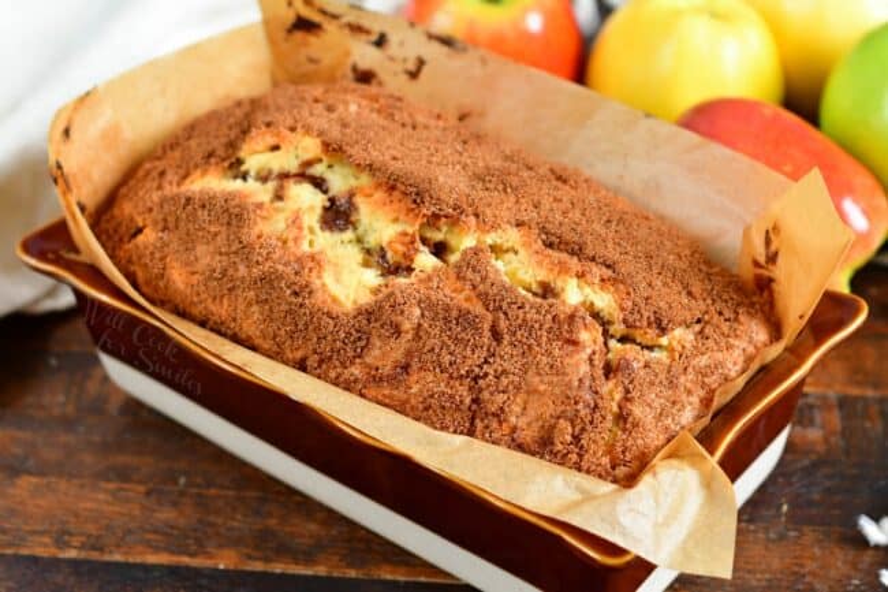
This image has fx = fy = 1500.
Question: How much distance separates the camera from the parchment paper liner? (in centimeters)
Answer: Roughly 53.6 cm from the viewpoint.

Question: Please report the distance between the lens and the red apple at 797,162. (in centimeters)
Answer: Maybe 53.3 cm.

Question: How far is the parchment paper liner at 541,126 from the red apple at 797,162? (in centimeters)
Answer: About 9.1 cm.

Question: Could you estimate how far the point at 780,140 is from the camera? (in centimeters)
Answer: About 53.8 cm from the camera.

